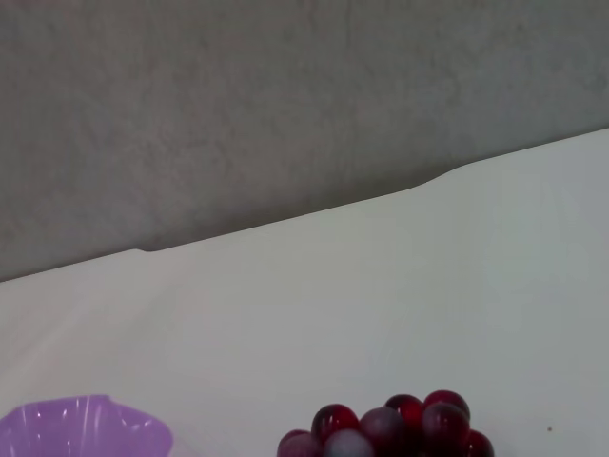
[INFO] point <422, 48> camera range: 51.1 centimeters.
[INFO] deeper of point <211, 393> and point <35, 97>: Point <35, 97>.
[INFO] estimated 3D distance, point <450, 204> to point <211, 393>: 25.6 centimeters.
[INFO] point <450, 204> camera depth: 50.6 centimeters.
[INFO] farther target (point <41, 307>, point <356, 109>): Point <41, 307>.
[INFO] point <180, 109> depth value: 59.4 centimeters.
